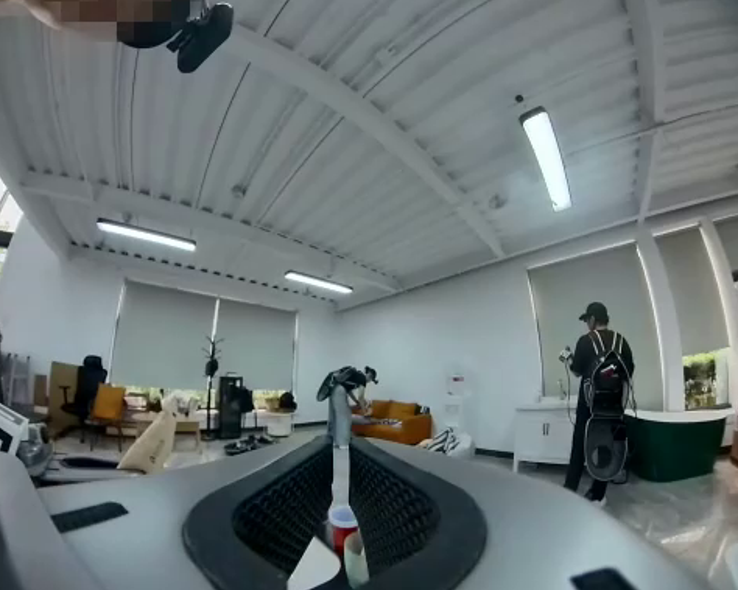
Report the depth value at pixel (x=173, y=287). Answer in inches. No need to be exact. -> 127 inches
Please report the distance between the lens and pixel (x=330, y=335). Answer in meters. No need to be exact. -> 5.05 meters
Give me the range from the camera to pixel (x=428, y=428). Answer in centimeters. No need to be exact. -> 316 centimeters
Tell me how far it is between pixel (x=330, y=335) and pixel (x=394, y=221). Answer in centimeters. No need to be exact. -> 317 centimeters
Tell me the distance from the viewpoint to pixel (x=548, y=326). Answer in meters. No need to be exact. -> 2.64 meters
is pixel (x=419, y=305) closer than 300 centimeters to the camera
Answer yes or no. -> no
